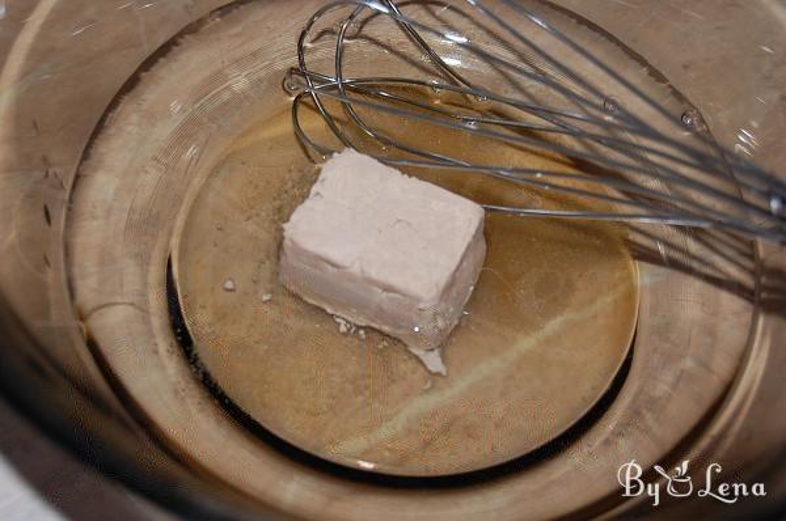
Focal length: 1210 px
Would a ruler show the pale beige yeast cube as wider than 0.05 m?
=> no
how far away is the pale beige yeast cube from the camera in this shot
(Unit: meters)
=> 0.261
